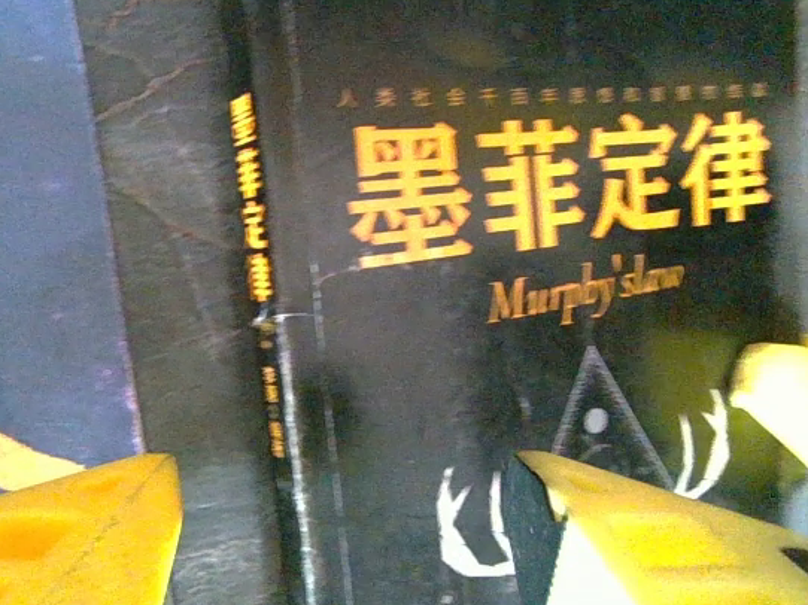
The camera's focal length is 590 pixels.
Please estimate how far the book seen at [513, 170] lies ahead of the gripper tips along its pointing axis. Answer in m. 0.053
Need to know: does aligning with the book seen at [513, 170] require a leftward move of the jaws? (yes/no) no
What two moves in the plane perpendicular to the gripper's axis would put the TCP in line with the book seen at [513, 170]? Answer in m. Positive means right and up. [0.037, 0.036]
